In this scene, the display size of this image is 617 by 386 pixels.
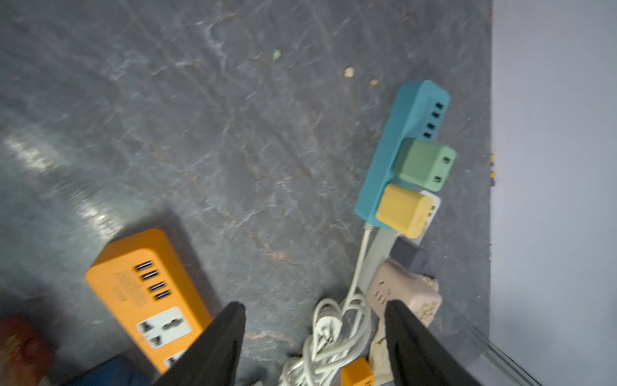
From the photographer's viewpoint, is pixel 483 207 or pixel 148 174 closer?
pixel 148 174

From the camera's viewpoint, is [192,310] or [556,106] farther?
[556,106]

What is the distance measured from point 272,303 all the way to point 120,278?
0.163 m

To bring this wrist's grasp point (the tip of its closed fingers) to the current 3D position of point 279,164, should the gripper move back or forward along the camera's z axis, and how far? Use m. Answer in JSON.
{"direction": "forward", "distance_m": 0.130}

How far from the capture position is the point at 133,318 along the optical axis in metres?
0.185

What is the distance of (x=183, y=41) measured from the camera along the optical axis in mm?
166

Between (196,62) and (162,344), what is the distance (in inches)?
9.42

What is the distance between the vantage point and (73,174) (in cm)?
16.5

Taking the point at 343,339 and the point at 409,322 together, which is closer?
the point at 409,322

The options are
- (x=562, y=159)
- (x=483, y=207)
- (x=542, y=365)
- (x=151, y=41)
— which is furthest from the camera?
(x=542, y=365)

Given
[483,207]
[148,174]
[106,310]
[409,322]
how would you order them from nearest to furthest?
1. [409,322]
2. [148,174]
3. [106,310]
4. [483,207]

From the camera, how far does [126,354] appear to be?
0.734ft

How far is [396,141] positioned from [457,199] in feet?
0.670

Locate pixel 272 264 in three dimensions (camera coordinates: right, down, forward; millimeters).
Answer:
(-46, 82, 259)

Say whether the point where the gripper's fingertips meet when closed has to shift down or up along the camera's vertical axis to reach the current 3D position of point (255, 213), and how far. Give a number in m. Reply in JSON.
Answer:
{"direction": "up", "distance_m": 0.027}

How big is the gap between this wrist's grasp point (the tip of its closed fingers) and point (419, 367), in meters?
0.045

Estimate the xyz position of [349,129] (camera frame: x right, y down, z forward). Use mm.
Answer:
(45, -64, 245)

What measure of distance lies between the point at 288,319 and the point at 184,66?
0.294 m

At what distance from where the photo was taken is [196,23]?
6.53 inches

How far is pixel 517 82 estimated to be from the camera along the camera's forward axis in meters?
0.297

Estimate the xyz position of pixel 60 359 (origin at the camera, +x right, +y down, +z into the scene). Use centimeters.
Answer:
(-23.3, 14.7, 20.2)

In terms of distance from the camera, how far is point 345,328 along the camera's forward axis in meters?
0.351

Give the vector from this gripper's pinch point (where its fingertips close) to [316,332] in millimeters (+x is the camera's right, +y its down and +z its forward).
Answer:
(7, 124, 189)

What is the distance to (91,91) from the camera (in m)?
0.155

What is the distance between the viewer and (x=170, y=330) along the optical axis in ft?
0.663

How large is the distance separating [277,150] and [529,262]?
1.728 feet

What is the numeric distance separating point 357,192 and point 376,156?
0.047m
